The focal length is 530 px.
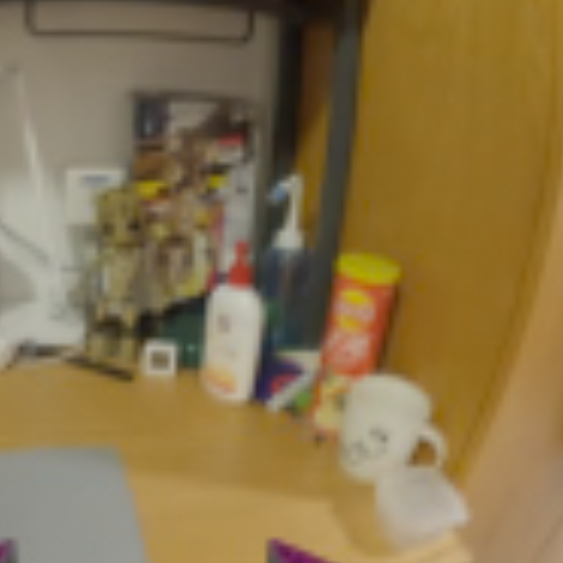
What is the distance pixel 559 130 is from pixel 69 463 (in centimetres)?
57.6

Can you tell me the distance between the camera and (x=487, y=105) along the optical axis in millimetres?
464

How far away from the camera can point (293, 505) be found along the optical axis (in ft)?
1.68

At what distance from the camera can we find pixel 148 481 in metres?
0.51

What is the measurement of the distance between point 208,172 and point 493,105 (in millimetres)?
456

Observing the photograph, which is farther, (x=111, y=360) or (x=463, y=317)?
(x=111, y=360)

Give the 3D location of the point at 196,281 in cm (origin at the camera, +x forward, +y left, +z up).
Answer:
(84.7, 13.5, 0.1)

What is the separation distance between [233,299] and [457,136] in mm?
318

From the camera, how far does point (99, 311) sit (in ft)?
2.40

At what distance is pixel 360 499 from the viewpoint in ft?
1.75

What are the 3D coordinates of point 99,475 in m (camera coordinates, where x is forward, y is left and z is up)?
(0.497, 0.181, -0.200)

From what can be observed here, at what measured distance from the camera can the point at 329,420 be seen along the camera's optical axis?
24.37 inches

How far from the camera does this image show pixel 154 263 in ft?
2.56

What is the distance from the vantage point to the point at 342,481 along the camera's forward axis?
1.828 ft

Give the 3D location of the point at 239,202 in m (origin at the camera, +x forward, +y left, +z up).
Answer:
(0.823, 0.062, 0.123)

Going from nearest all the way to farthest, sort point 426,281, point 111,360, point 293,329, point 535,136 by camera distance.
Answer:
point 535,136 → point 426,281 → point 111,360 → point 293,329

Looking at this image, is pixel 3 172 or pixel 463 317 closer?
pixel 463 317

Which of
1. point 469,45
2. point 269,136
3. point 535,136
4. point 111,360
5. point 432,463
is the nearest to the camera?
point 535,136

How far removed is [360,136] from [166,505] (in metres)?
0.51

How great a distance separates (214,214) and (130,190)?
14.6 cm

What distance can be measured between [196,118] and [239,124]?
65mm

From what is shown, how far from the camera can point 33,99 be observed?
70.1 cm
